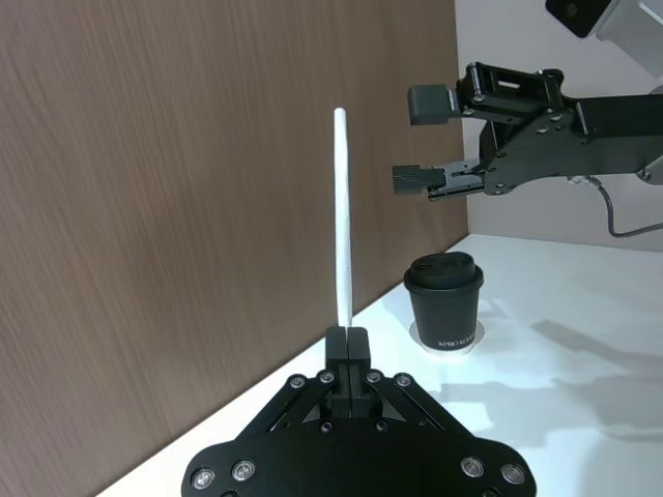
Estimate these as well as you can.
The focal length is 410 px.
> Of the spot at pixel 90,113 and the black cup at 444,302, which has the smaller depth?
The spot at pixel 90,113.
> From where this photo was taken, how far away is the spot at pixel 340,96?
Around 53.1 cm.
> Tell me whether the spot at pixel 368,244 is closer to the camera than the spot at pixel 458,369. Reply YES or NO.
NO.
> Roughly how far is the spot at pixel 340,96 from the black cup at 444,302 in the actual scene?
Around 29.5 cm.
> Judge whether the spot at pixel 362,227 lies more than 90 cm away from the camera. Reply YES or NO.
NO.
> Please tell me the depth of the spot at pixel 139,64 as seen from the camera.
Around 34.6 cm.
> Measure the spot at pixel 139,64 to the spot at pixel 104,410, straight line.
Around 30.7 cm.
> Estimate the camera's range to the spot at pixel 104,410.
Around 36.5 cm.
